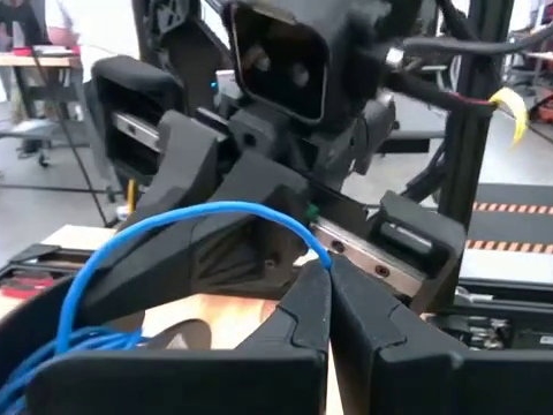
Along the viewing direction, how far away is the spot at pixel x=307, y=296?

3.0 inches.

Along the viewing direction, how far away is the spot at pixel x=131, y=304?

4.9 inches.

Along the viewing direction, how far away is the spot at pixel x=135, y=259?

4.9 inches.

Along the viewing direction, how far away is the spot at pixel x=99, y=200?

105.0 inches.

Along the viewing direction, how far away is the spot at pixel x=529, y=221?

83.4 inches.

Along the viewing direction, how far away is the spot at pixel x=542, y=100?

154.8 inches.

